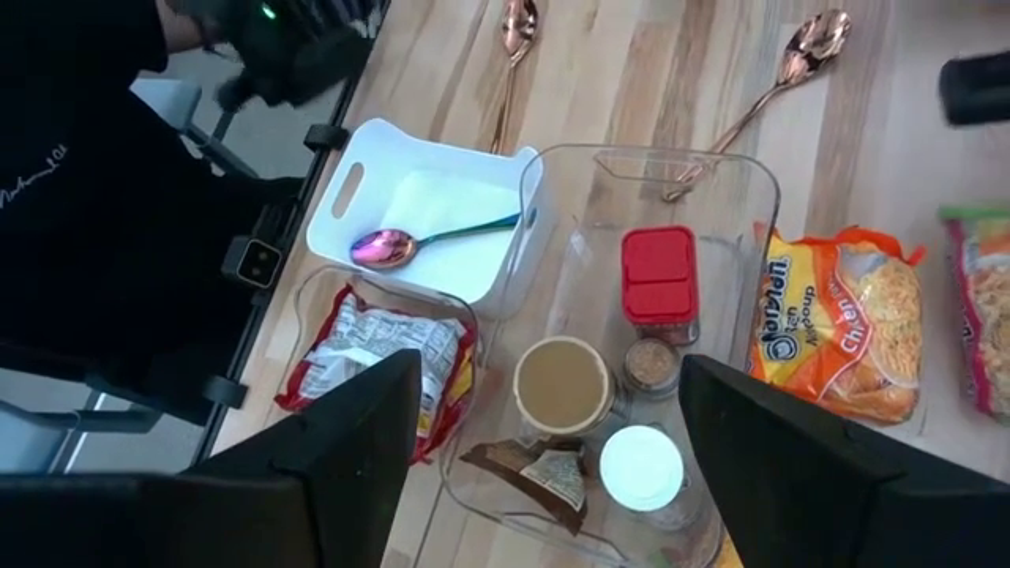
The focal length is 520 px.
1. Does the jar at (660, 302) appear somewhere other than left of the photo's centre?
Yes.
2. For someone behind the camera facing the same way, is the copper spoon at (822, 33) on their left-hand side?
No.
3. If you number the objects in this photo along a horizontal line so that the jar at (660, 302) gets a larger number than the copper spoon at (822, 33), do you start counting from the left or right?
Right.
4. Picture a shutter sliding up over the image from the bottom. Which gets covered first: the copper spoon at (822, 33) or the jar at (660, 302)?
The jar.
